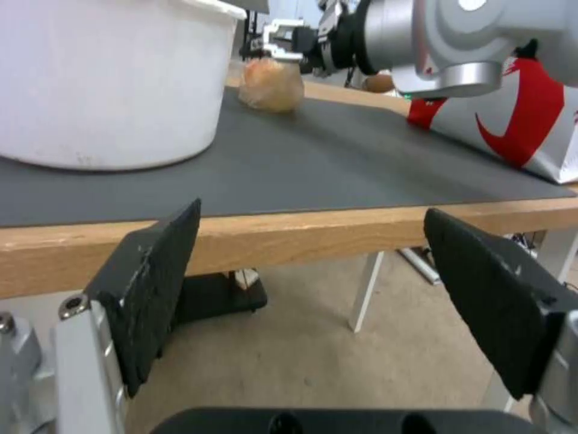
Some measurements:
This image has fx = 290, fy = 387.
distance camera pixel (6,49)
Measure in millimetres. 159 mm or so.
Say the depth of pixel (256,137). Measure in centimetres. Around 33.5 cm.
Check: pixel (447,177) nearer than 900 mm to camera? Yep
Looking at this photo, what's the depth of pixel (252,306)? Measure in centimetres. Looks like 125.4 cm.
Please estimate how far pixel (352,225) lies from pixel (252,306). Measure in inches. Roughly 42.7 in in a straight line.
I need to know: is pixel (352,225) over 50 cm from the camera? Nope
